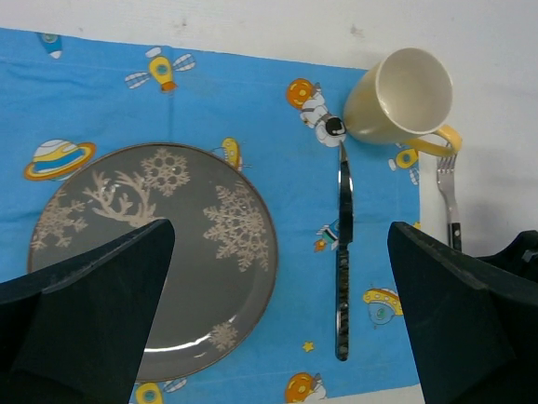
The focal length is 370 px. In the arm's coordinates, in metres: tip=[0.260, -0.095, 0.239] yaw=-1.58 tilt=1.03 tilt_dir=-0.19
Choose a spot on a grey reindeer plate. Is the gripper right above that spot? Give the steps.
Grey reindeer plate: at (220, 282)
Where the gripper would land: (224, 229)
Gap right in the image ~ -0.003 m
Gap up in the image ~ -0.051 m
Image right, in the arm's axes = (cos(yaw), sin(yaw)) = (cos(-1.58), sin(-1.58)) = (-0.009, -1.000)
Image up, in the arm's axes = (-sin(yaw), cos(yaw)) = (1.000, -0.009)
Move = gap right * image right + gap up * image up = -0.003 * (-0.009, -1.000) + (-0.051) * (1.000, -0.009) = (-0.051, 0.003) m
Target = tip + move = (0.260, -0.095) + (-0.051, 0.003) = (0.209, -0.092) m
Length of the move = sqrt((-0.051)**2 + 0.003**2) = 0.051 m
Lined up (within 0.02 m)? 0.051 >= 0.02, so no
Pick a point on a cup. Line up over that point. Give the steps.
Cup: at (400, 101)
Where the gripper would land: (224, 229)
Gap right in the image ~ 0.167 m
Gap up in the image ~ 0.130 m
Image right, in the arm's axes = (cos(yaw), sin(yaw)) = (cos(-1.58), sin(-1.58)) = (-0.009, -1.000)
Image up, in the arm's axes = (-sin(yaw), cos(yaw)) = (1.000, -0.009)
Move = gap right * image right + gap up * image up = 0.167 * (-0.009, -1.000) + 0.130 * (1.000, -0.009) = (0.128, -0.168) m
Target = tip + move = (0.260, -0.095) + (0.128, -0.168) = (0.388, -0.263) m
Length of the move = sqrt(0.128**2 + (-0.168)**2) = 0.211 m
Lined up to begin with (within 0.02 m)? 0.211 >= 0.02, so no
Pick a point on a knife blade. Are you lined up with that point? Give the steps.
Knife blade: at (346, 189)
Where the gripper would land: (224, 229)
Gap right in the image ~ 0.131 m
Gap up in the image ~ 0.044 m
Image right, in the arm's axes = (cos(yaw), sin(yaw)) = (cos(-1.58), sin(-1.58)) = (-0.009, -1.000)
Image up, in the arm's axes = (-sin(yaw), cos(yaw)) = (1.000, -0.009)
Move = gap right * image right + gap up * image up = 0.131 * (-0.009, -1.000) + 0.044 * (1.000, -0.009) = (0.043, -0.131) m
Target = tip + move = (0.260, -0.095) + (0.043, -0.131) = (0.303, -0.226) m
Length of the move = sqrt(0.043**2 + (-0.131)**2) = 0.138 m
Lined up (within 0.02 m)? 0.138 >= 0.02, so no
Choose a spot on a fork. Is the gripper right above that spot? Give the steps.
Fork: at (445, 164)
Where the gripper would land: (224, 229)
Gap right in the image ~ 0.261 m
Gap up in the image ~ 0.080 m
Image right, in the arm's axes = (cos(yaw), sin(yaw)) = (cos(-1.58), sin(-1.58)) = (-0.009, -1.000)
Image up, in the arm's axes = (-sin(yaw), cos(yaw)) = (1.000, -0.009)
Move = gap right * image right + gap up * image up = 0.261 * (-0.009, -1.000) + 0.080 * (1.000, -0.009) = (0.078, -0.262) m
Target = tip + move = (0.260, -0.095) + (0.078, -0.262) = (0.338, -0.357) m
Length of the move = sqrt(0.078**2 + (-0.262)**2) = 0.273 m
Lined up (within 0.02 m)? 0.273 >= 0.02, so no
